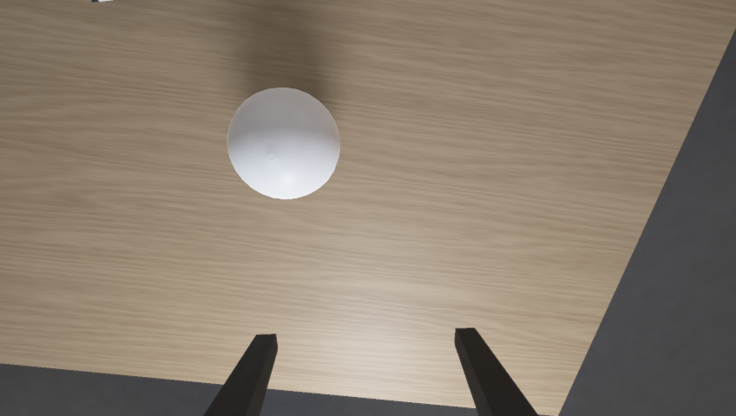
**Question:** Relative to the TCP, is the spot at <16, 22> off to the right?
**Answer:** No.

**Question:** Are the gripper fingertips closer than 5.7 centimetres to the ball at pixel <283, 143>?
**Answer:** No.

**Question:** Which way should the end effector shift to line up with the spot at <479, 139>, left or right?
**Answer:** Right.

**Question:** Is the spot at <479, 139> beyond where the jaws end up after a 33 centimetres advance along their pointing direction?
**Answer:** No.

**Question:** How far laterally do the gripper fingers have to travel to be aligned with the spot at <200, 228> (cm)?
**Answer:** Left by 13.7 centimetres.

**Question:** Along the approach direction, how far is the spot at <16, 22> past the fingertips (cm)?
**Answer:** 17.2 centimetres.

